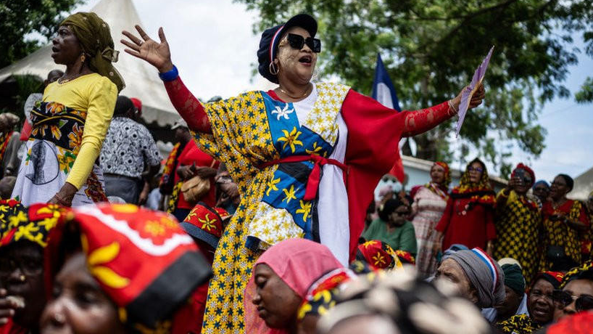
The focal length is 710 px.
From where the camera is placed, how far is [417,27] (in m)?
22.7

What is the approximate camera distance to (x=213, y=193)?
721 centimetres

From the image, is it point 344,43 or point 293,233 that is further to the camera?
point 344,43

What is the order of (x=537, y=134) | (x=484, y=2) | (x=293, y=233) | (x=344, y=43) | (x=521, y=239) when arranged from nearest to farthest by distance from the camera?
(x=293, y=233), (x=521, y=239), (x=484, y=2), (x=344, y=43), (x=537, y=134)

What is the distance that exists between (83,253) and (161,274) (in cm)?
27

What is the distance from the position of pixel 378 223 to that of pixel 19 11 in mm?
5840

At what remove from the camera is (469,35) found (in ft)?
38.5

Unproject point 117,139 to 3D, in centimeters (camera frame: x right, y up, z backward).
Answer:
(-165, 26, -659)

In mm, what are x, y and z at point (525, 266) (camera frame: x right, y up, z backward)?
(2994, -1295, -9291)

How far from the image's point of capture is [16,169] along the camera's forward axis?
6.70 metres

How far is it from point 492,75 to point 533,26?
4.08 ft

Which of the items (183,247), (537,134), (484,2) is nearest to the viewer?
(183,247)

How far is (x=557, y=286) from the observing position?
476cm

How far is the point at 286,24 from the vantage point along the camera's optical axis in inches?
181

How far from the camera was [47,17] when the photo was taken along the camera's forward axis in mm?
7314

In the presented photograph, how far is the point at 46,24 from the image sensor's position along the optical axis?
7400 mm

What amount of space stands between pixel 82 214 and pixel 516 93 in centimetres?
3228

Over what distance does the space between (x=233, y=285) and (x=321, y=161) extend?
93cm

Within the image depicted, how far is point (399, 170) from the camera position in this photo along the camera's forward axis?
485 inches

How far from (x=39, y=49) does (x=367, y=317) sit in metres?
10.1

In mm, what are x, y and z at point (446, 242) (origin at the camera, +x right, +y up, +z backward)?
(2078, -1041, -9865)

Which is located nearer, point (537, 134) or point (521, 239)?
point (521, 239)
